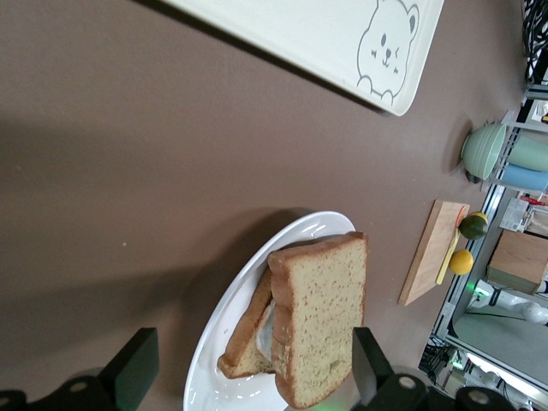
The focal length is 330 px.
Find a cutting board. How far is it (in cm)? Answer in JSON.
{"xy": [438, 235], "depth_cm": 72.5}
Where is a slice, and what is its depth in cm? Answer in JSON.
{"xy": [318, 278], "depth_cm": 26.3}
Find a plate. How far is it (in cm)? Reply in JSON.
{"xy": [210, 391], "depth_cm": 25.9}
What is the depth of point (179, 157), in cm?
18.9
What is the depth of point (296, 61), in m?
0.228
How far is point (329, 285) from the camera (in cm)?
27.3
